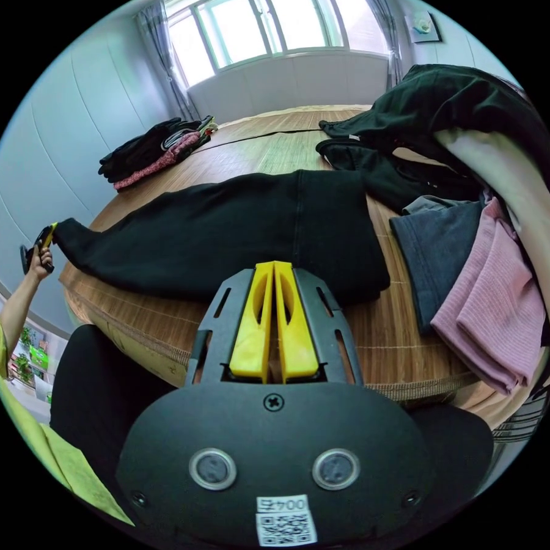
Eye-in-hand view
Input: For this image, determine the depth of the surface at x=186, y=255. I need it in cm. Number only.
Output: 20.3
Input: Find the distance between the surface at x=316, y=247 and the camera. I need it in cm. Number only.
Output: 16.3
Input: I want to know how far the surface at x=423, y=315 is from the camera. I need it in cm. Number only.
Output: 11.4
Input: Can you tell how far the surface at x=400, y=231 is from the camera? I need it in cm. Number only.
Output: 16.4
